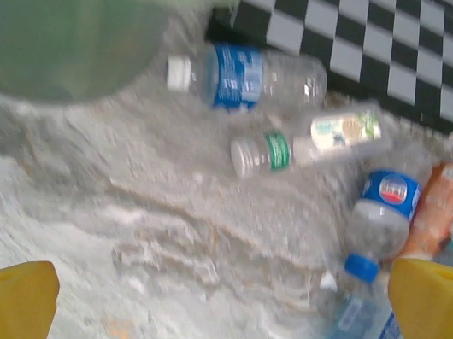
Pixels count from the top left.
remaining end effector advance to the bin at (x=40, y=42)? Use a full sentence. Along the tool axis, the bin at (x=40, y=42) sits beyond the tool tip by 14.4 cm.
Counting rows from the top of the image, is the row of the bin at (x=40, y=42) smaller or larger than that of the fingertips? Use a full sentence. The row number is smaller for the bin at (x=40, y=42).
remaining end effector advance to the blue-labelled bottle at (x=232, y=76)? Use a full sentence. Along the tool axis, the blue-labelled bottle at (x=232, y=76) sits beyond the tool tip by 24.2 cm.
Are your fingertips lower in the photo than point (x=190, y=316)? No.
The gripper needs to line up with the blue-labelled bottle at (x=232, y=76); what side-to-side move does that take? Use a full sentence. For the fingers to line up with the blue-labelled bottle at (x=232, y=76), the hand should shift 1.1 cm to the right.
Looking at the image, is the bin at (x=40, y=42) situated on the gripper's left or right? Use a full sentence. The bin at (x=40, y=42) lies to the gripper's left.
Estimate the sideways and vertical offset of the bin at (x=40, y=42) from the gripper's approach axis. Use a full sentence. The sideways and vertical offset from the gripper's axis to the bin at (x=40, y=42) is 11.2 cm to the left and 4.5 cm up.
